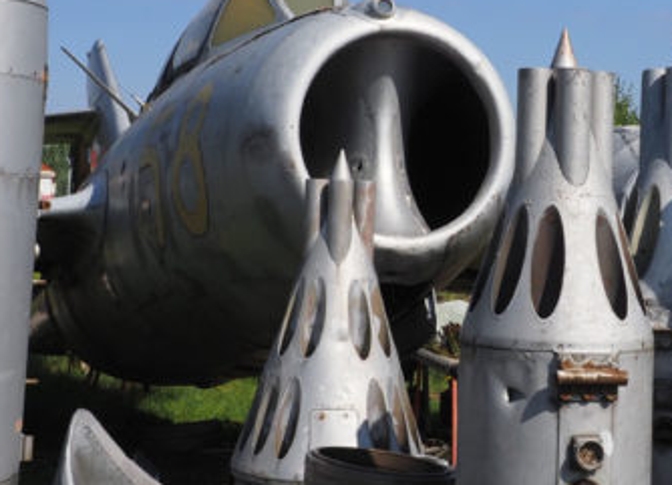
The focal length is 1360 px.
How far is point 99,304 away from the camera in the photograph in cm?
1103

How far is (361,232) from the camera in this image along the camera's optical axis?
5.98m

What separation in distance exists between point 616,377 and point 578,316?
9.3 inches

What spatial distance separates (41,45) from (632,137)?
29.3 feet

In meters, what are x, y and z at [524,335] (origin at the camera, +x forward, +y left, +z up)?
(4.49, -0.62, -0.31)

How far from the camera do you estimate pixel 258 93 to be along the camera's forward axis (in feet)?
25.5

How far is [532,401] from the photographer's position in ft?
14.6

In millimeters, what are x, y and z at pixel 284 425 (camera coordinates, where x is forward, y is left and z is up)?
(5663, 200, -736)

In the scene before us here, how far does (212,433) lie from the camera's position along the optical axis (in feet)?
40.1

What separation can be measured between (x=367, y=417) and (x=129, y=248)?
455 centimetres

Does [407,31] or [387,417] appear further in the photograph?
[407,31]

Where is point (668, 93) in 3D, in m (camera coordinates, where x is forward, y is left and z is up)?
(5.41, -1.35, 0.60)

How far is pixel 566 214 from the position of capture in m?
4.59

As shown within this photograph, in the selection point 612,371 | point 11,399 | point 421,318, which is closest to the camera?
point 612,371

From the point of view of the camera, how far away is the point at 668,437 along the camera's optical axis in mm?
5064

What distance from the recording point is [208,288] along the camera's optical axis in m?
9.02

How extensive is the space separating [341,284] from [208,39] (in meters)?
5.07

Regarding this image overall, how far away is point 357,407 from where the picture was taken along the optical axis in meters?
5.71

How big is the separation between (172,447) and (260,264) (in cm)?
406

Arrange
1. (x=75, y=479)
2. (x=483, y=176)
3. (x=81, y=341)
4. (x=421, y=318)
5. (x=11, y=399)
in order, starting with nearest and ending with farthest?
1. (x=11, y=399)
2. (x=75, y=479)
3. (x=483, y=176)
4. (x=421, y=318)
5. (x=81, y=341)

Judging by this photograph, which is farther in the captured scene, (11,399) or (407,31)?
(407,31)

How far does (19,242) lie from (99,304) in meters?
5.54

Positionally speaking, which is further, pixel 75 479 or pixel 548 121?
pixel 75 479
